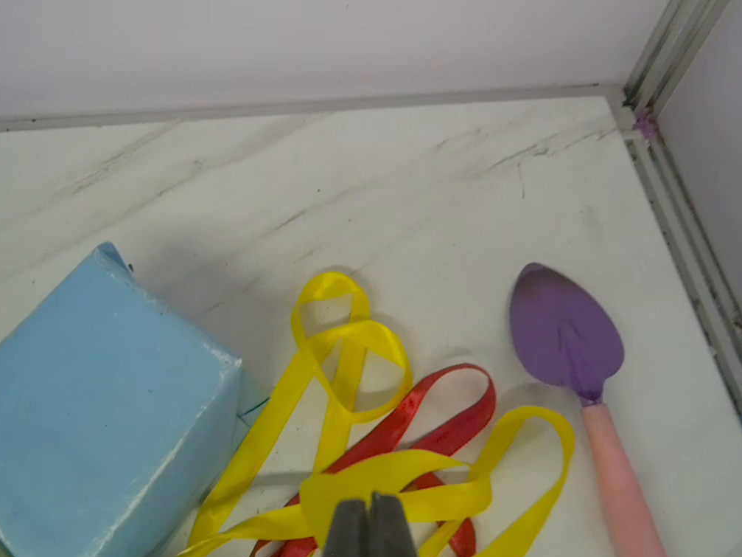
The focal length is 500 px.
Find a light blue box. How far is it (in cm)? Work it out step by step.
Position in the image: (79, 436)
Edge pixels: (4, 340), (182, 518)
Size in the image = sqrt((182 - 4)^2 + (518 - 340)^2) = 252 px
Physical size: about 14.1 cm
Distance = focal length * physical size / size in the image = 500 * 14.1 / 252 = 28.0 cm
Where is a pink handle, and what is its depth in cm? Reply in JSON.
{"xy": [639, 550], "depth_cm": 28.3}
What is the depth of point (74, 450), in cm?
26.1
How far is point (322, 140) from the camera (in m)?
0.466
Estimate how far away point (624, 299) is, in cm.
38.5
